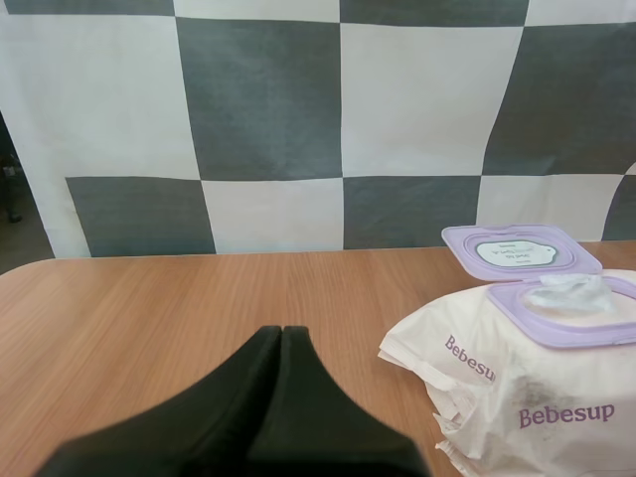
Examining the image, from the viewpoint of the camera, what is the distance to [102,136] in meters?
0.41

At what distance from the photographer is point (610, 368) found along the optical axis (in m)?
0.20

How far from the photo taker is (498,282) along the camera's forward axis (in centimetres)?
26.9

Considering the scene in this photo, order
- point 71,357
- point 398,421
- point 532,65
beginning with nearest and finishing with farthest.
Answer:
1. point 398,421
2. point 71,357
3. point 532,65

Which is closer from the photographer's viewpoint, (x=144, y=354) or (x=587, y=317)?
(x=587, y=317)

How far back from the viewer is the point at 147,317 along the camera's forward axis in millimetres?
360

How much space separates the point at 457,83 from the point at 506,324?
0.784 ft

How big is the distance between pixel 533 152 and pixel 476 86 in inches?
4.10

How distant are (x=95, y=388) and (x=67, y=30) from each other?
1.061 ft

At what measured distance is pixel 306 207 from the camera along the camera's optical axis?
1.438ft

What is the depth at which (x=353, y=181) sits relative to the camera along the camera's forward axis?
431 millimetres

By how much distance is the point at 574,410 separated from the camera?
19.8cm

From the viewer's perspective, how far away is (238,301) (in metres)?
0.38

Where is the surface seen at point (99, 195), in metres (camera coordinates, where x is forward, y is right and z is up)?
(0.439, -0.258, 0.049)

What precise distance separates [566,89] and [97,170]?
0.49m

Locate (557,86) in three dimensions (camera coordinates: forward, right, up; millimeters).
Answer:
(356, 217, 141)

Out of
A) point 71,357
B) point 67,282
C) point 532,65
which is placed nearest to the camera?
point 71,357

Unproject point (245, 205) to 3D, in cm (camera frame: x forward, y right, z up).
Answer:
(43.7, -8.9, 3.7)

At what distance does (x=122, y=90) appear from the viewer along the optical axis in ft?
1.25

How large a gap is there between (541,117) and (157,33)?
378mm

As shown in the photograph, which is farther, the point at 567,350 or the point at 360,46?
the point at 360,46

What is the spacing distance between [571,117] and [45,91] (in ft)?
1.73

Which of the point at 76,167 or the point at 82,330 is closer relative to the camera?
the point at 82,330
